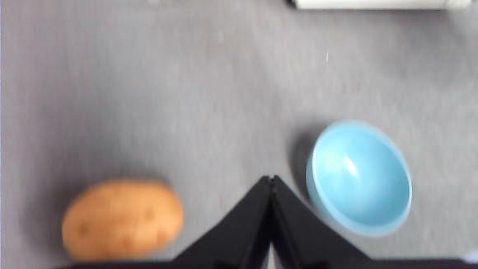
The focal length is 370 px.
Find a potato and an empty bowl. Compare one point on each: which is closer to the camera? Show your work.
Potato: pixel (122, 219), depth: about 29.4 cm
Empty bowl: pixel (360, 176), depth: about 44.9 cm
Depths: 29.4 < 44.9
Closer: potato
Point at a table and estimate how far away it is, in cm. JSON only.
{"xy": [166, 79], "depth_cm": 42.8}
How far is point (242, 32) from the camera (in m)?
0.500
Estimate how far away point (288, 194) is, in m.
0.114
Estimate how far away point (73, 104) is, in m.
0.379
